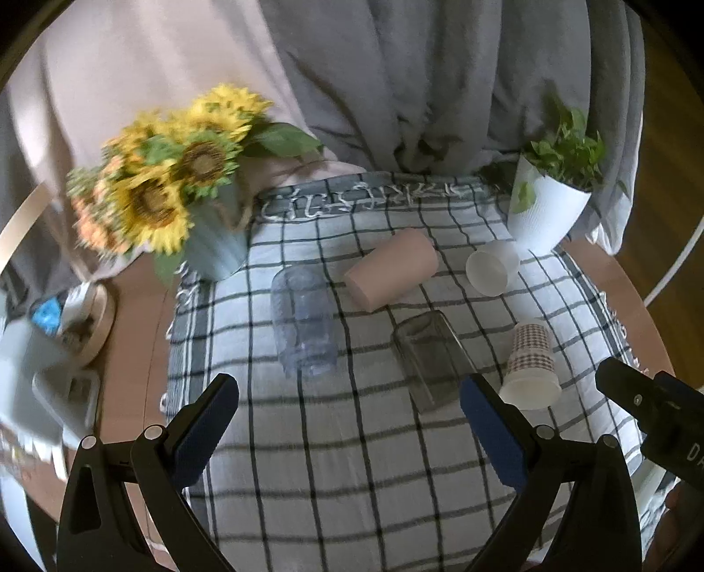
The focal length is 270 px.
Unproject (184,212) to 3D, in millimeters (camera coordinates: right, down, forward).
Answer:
(-148, -77, 202)

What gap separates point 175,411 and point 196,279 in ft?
0.726

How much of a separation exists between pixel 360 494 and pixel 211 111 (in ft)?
1.471

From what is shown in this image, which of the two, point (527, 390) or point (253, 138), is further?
point (253, 138)

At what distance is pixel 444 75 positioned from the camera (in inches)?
11.63

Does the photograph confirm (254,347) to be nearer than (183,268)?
Yes

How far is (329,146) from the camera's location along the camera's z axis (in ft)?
1.542

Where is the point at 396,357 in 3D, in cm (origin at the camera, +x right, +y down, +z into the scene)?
(5.5, 7.0, 31.1)

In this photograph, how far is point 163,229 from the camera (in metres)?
0.220

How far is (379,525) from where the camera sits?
199 mm

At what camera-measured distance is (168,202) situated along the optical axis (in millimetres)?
193

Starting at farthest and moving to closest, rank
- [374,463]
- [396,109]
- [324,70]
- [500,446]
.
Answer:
[396,109], [324,70], [374,463], [500,446]

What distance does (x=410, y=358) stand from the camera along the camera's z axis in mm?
308

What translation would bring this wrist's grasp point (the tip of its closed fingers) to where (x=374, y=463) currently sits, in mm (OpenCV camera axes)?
(26, 135, 110)

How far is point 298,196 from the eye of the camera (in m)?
0.458

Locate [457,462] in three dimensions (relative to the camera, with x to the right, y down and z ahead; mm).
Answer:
(115, 175, 233)

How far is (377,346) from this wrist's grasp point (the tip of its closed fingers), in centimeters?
19.5

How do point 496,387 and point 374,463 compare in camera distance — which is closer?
point 374,463

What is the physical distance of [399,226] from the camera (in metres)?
0.449

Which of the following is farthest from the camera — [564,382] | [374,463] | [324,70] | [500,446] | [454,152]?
[454,152]

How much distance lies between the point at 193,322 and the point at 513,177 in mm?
649

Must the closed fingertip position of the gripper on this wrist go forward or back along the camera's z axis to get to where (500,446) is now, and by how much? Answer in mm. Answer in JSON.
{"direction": "back", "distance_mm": 62}

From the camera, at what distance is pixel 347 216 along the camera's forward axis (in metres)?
0.466

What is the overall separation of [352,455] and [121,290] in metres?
0.526

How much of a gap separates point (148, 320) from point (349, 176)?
44.1cm

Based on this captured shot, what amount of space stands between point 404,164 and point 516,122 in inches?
10.27

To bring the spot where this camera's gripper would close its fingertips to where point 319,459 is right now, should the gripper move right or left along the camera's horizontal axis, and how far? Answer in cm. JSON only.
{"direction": "left", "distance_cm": 3.1}
